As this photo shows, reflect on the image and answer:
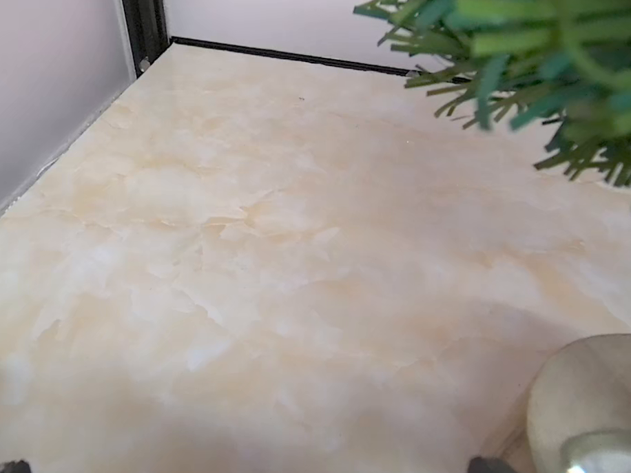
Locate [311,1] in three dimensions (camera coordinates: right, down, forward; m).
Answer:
(-0.007, -0.200, 0.421)

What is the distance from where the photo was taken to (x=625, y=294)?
26.5 centimetres

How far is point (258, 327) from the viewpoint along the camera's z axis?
0.738ft

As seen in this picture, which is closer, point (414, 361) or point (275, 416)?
point (275, 416)

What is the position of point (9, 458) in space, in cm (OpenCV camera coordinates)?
(-12.2, 8.3, 16.9)

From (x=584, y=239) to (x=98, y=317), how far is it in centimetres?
27.0

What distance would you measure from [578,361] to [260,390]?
11.9 cm

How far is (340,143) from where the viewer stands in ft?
1.097

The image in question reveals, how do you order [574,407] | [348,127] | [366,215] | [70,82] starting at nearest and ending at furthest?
[574,407]
[366,215]
[348,127]
[70,82]

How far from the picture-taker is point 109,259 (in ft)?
0.796

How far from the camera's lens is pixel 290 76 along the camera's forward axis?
394mm

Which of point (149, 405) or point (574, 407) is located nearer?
point (574, 407)

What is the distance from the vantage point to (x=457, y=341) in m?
0.233

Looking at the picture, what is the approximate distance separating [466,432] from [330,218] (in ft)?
0.416

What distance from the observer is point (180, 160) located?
12.09 inches

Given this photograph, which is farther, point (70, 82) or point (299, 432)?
point (70, 82)

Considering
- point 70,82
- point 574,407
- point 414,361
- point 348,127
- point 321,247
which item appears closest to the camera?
point 574,407

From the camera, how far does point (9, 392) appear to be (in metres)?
0.186

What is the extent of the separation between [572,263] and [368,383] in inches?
5.46

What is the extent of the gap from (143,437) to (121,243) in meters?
0.109

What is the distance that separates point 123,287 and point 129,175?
0.298 feet

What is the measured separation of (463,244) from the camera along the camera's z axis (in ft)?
0.910

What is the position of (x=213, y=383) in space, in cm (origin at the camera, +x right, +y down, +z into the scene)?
(-4.6, 6.1, 20.2)
